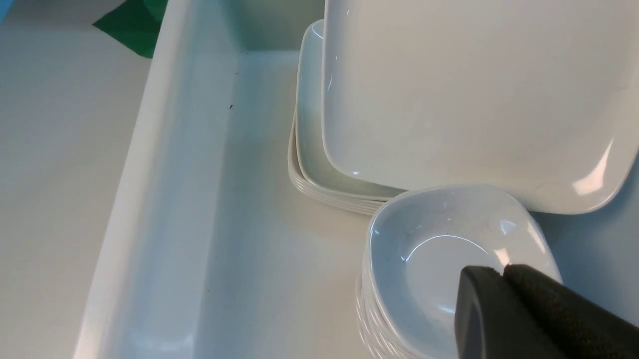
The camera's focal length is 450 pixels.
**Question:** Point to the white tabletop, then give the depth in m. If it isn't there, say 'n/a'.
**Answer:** (55, 199), 0.489 m

